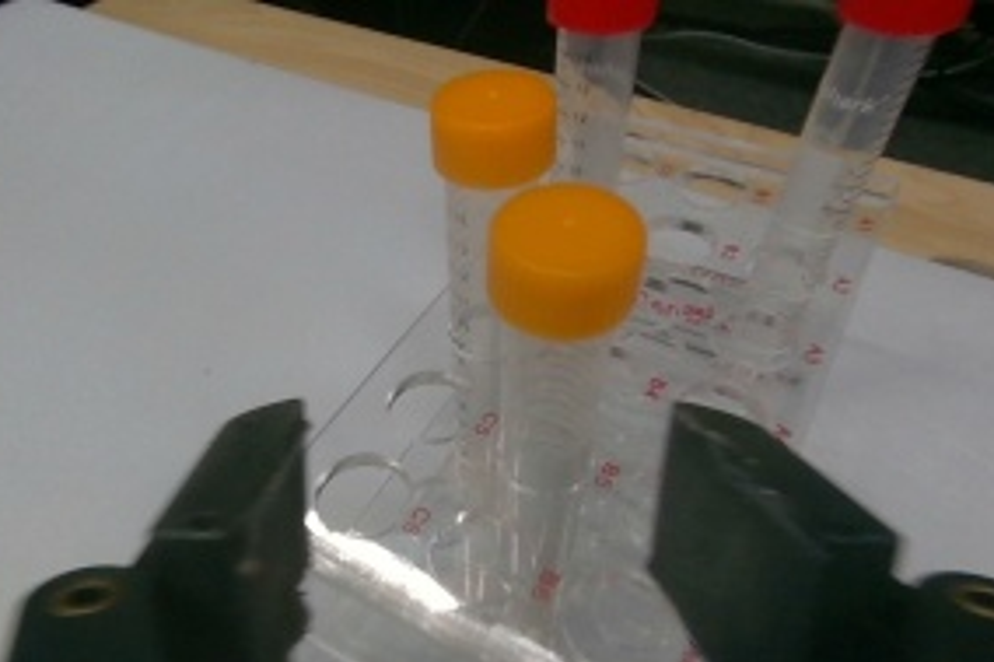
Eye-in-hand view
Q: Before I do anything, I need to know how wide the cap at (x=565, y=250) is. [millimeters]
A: 19 millimeters
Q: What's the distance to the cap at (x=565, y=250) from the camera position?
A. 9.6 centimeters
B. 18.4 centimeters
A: A. 9.6 centimeters
